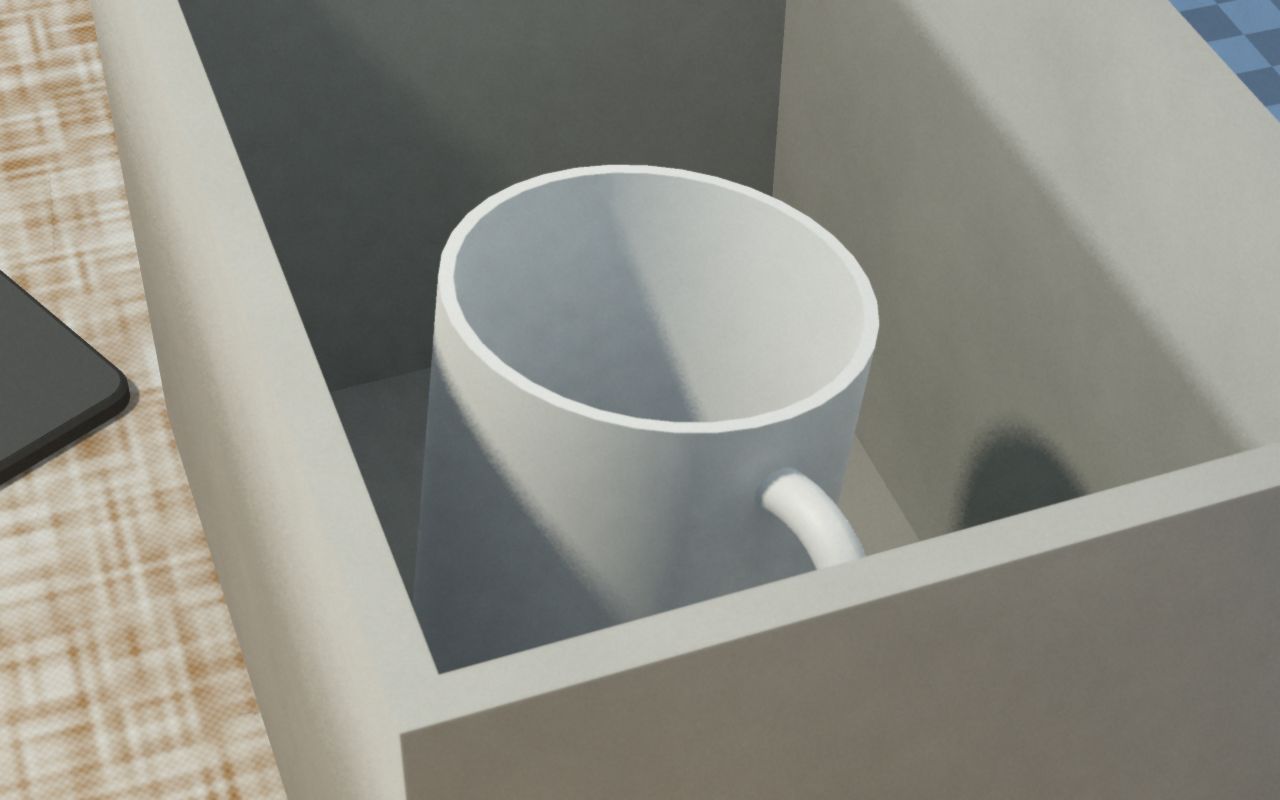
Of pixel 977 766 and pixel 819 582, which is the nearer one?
pixel 819 582

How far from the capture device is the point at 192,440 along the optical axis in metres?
0.608

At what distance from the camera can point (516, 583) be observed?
18.48 inches

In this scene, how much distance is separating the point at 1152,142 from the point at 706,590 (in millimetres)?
131

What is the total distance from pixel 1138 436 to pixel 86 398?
32.6 centimetres

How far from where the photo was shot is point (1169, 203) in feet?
1.543

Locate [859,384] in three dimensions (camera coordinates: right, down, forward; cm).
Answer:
(4.4, -0.3, 46.0)

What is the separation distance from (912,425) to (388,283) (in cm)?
15.9

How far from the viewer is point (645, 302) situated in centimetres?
52.5

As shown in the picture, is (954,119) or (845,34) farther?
(845,34)

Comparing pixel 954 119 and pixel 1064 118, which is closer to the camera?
pixel 1064 118

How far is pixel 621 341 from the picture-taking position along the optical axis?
53.2 cm

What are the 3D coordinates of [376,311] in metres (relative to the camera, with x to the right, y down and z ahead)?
(-0.078, -0.026, 0.676)

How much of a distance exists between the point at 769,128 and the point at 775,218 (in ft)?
0.615

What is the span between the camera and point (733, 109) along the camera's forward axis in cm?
67.2

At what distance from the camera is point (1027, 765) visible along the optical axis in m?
0.404

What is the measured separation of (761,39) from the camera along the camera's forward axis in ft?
2.156
